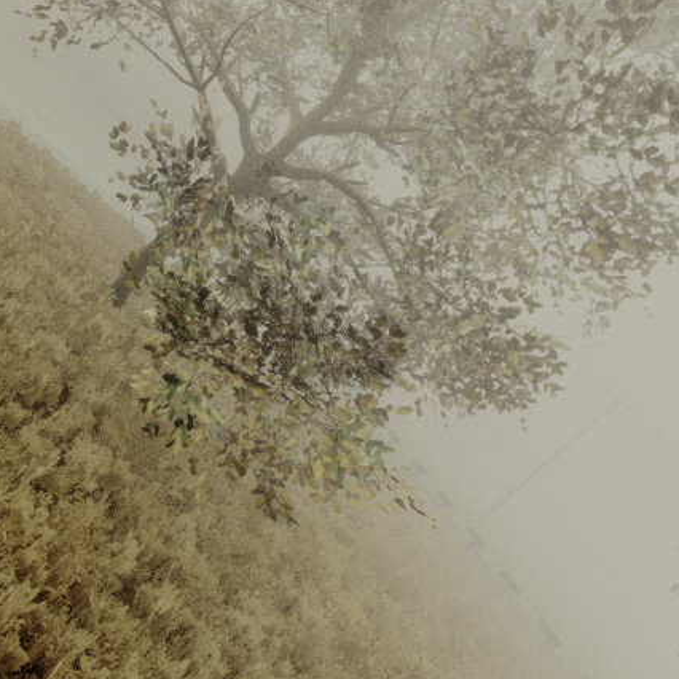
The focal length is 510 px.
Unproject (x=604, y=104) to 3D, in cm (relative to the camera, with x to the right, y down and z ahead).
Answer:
(253, -231, 516)

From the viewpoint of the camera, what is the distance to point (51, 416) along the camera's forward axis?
17.9 ft

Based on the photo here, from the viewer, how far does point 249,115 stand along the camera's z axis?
8.92m

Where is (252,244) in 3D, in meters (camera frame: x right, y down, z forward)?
(-1.38, -1.49, 7.72)

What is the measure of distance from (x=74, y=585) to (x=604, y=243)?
5.97 meters

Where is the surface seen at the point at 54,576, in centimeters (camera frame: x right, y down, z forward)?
(-239, 196, 414)

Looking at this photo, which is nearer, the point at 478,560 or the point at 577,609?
the point at 478,560

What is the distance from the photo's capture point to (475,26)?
210 inches

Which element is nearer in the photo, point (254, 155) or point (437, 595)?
point (254, 155)

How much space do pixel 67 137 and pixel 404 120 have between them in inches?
909

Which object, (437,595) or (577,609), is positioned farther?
(577,609)

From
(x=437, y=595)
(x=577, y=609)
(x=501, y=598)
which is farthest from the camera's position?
(x=577, y=609)

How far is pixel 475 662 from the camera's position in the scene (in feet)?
37.0

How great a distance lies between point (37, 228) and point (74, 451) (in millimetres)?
5098

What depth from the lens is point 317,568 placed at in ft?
25.9

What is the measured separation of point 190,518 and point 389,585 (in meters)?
6.39

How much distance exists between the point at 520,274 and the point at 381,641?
5707 millimetres

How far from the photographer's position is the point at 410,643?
9.81 metres

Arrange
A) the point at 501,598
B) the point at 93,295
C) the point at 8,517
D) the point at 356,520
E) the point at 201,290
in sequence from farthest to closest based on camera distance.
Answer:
the point at 501,598, the point at 356,520, the point at 93,295, the point at 201,290, the point at 8,517

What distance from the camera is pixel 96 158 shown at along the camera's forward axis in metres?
25.7

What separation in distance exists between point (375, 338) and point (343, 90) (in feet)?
19.0

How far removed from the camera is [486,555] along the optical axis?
2348 centimetres
